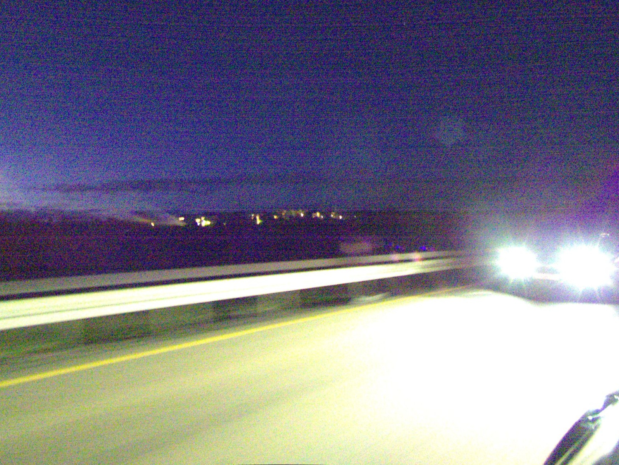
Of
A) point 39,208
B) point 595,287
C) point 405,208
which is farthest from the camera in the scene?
point 405,208

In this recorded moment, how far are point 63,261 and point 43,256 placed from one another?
0.54 meters

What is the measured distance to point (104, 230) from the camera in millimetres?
62268

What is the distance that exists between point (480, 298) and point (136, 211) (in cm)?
7065

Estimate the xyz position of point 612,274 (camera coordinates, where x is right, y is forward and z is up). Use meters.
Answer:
(7.08, 9.56, -0.94)

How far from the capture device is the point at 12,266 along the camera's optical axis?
31.0 feet

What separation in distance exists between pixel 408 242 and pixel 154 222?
162ft

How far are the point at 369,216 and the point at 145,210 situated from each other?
4481cm

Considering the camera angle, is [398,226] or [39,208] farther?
[398,226]

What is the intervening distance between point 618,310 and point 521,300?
1561 mm

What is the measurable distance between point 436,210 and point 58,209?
129ft

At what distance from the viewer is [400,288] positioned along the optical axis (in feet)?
34.6

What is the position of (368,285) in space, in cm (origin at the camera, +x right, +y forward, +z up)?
(162, 1065, -140)

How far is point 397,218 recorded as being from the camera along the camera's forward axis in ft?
161

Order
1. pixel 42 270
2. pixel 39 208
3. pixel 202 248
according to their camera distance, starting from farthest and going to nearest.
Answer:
pixel 202 248
pixel 39 208
pixel 42 270

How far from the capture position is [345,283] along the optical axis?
883 cm

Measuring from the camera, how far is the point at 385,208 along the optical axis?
159 ft

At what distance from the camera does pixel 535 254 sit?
9.99 m

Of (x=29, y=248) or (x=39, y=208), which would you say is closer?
(x=29, y=248)

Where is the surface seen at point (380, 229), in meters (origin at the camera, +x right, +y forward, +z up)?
(8.19, 44.88, 0.38)

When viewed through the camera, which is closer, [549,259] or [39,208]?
[549,259]

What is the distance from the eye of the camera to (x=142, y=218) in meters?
66.6

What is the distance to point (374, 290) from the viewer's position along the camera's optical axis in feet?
34.1
